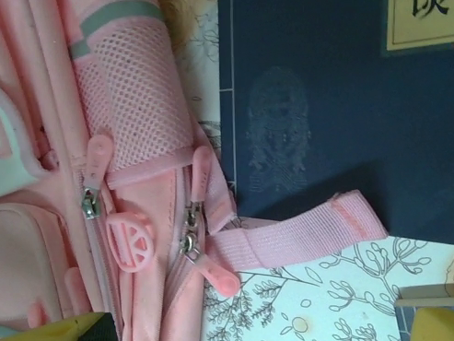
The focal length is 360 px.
Gripper aimed at the navy book, within 0.92 inches? Yes or no?
No

Gripper pointing at the backpack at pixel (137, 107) with under 1 inch of offset from its axis? Yes or no?
No

How far does the TCP still need to travel forward to reach the level of the pink strap? Answer in inches.
2.9

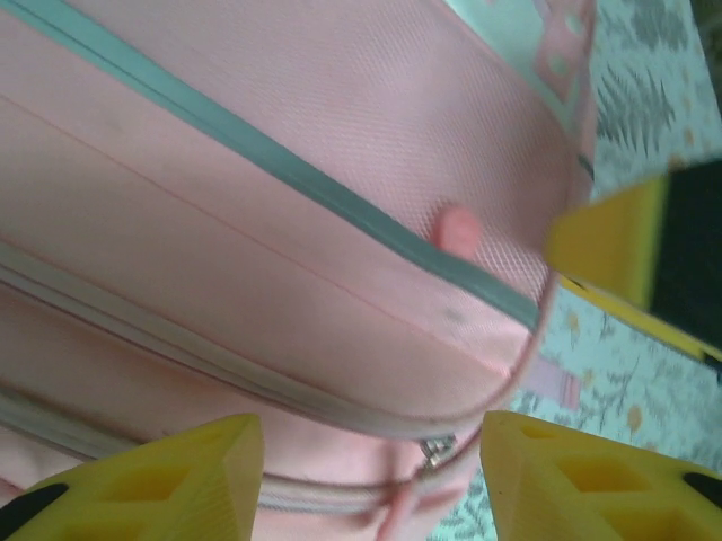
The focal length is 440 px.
Gripper aimed at the backpack at pixel (282, 102), within 1 inch? Yes or no?
No

How far does the TCP still need to travel forward to reach the level of the backpack at pixel (282, 102)? Answer in inches.
2.8

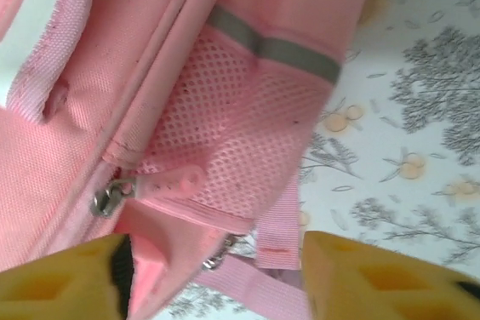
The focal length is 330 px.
Gripper aimed at the pink strap at pixel (277, 224), within 2 inches? Yes or no?
No

How far does the TCP still need to travel forward to reach the level of the pink strap at pixel (277, 224)? Answer in inches.
3.3

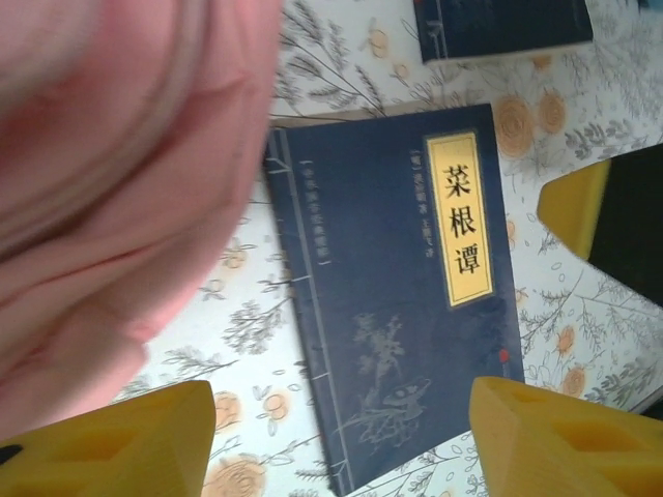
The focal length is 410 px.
Gripper aimed at the book at pixel (399, 281), within 0.8 inches? Yes or no?
No

How far does the TCP still need to travel forward to reach the level of the backpack at pixel (115, 176)? Answer in inches.
1.7

